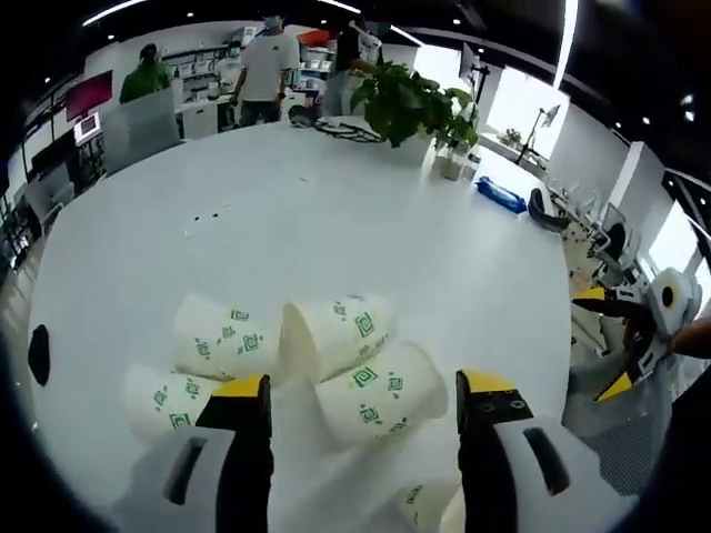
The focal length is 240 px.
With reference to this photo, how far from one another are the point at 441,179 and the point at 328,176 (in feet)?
1.113

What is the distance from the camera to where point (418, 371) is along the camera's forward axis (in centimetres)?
15.0

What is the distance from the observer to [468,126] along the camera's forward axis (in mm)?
533

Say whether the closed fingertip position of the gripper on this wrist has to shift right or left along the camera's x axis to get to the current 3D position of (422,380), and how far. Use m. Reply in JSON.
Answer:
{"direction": "right", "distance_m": 0.046}

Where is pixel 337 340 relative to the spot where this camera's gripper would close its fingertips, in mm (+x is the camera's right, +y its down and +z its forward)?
(-14, 3, 39)

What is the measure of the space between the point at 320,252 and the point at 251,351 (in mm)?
185

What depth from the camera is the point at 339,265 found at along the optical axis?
0.303 m

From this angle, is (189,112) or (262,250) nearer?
(262,250)

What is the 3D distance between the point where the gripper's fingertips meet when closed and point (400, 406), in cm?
5.3

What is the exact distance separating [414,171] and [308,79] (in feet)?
17.501

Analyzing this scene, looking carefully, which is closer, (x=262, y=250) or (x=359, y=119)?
(x=262, y=250)

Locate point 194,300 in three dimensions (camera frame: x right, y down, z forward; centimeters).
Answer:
(-13.1, 2.7, 15.1)

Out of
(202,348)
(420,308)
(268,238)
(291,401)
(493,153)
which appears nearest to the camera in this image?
(202,348)

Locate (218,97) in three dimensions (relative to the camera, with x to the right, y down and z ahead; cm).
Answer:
(-172.4, -204.5, 188.8)

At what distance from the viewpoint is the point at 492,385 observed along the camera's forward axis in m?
0.073

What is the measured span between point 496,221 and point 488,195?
0.152 meters

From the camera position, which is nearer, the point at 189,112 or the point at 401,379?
the point at 401,379

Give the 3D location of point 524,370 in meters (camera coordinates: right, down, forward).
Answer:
(0.213, 0.135, 0.228)

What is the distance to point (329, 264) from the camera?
0.301 m

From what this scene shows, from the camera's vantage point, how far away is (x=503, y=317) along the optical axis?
11.35 inches

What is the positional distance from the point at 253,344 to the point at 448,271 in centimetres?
28.2

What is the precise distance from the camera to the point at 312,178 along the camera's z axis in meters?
0.471

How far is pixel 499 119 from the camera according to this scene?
12.175ft

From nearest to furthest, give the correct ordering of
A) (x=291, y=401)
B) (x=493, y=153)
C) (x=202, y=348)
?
(x=202, y=348)
(x=291, y=401)
(x=493, y=153)

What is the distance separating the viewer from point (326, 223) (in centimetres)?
36.3

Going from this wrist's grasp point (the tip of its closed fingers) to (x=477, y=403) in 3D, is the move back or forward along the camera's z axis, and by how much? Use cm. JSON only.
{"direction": "back", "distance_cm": 6.0}

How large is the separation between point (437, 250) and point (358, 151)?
0.456m
